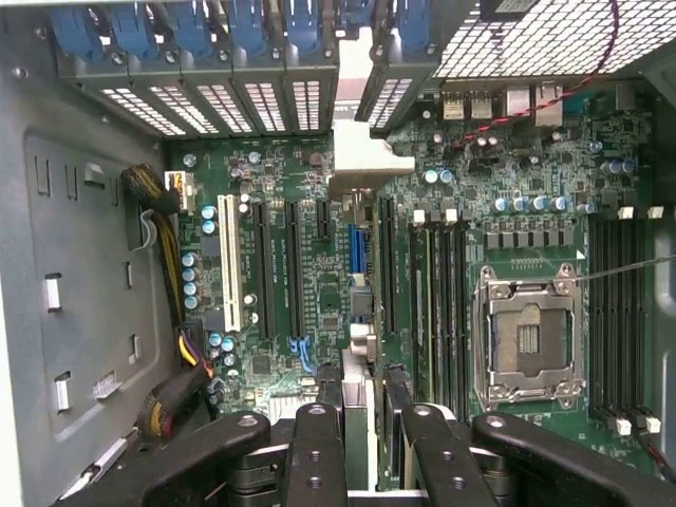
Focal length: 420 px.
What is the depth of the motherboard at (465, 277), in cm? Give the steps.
Physical span ~ 31.7 cm
Edge pixels: (183, 268), (650, 283)
Apparent span = sqrt((650 - 183)**2 + (283 - 268)**2) = 467 px
Depth = focal length * physical span / apparent span = 420 * 31.7 / 467 = 28.5 cm
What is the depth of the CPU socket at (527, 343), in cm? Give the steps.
Physical span ~ 8.4 cm
Edge pixels: (525, 279), (529, 400)
Apparent span = sqrt((529 - 525)**2 + (400 - 279)**2) = 121 px
Depth = focal length * physical span / apparent span = 420 * 8.4 / 121 = 29.2 cm
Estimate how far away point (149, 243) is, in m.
0.227
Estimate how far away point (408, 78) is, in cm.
17.8
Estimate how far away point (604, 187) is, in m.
0.281
